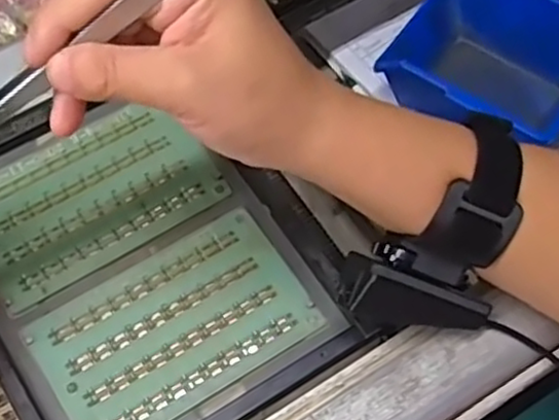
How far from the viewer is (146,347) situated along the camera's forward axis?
35.0 centimetres

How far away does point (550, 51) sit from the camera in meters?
0.557

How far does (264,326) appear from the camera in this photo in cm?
35.9

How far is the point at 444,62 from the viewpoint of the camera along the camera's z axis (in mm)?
582

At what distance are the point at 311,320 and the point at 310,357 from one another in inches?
0.91

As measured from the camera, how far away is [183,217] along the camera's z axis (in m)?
0.394

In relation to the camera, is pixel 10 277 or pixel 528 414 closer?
pixel 10 277

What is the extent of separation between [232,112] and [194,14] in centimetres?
3.5

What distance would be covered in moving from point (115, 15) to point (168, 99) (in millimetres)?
35

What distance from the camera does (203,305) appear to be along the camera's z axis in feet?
1.195

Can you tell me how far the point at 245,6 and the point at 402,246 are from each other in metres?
0.127

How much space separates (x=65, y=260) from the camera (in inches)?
14.77

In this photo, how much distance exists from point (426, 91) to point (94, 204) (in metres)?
0.244

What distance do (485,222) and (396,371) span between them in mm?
93

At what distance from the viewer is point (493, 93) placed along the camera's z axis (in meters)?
0.582

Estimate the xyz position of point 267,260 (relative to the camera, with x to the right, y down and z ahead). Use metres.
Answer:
(-0.007, 0.029, 0.378)

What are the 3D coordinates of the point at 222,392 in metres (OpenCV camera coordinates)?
(-0.029, 0.094, 0.343)

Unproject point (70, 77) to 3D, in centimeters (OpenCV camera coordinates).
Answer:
(-7.4, -4.5, 25.4)

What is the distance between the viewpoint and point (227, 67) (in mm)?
248
